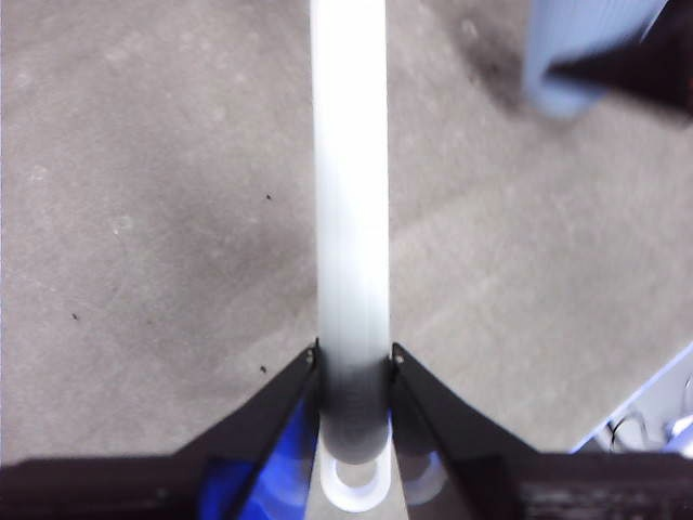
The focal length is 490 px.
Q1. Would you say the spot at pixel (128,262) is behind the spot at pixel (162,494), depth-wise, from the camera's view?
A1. Yep.

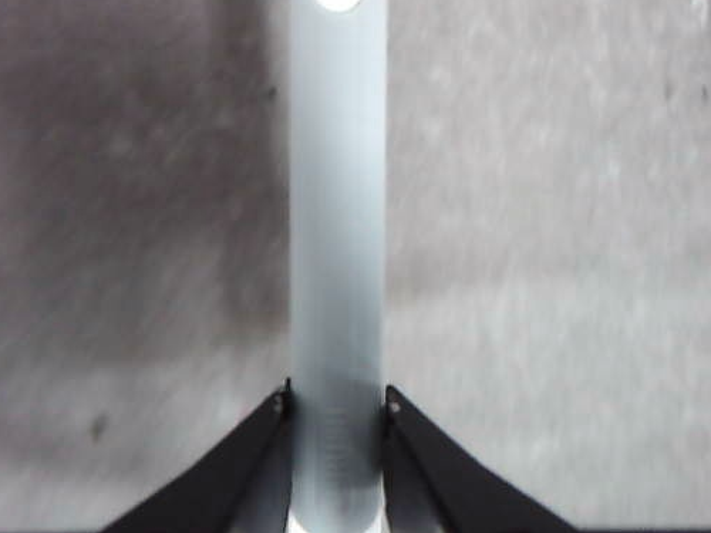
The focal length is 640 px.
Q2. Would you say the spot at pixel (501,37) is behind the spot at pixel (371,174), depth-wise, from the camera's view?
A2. Yep.

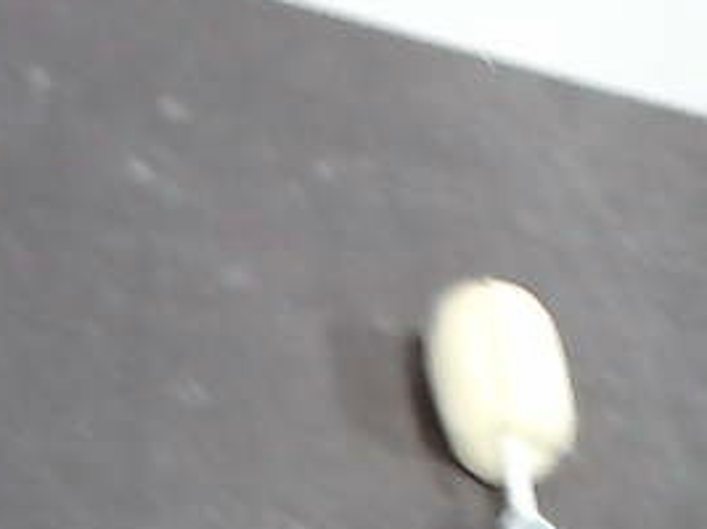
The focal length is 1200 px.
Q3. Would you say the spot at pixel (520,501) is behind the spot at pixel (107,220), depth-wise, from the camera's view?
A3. Nope.

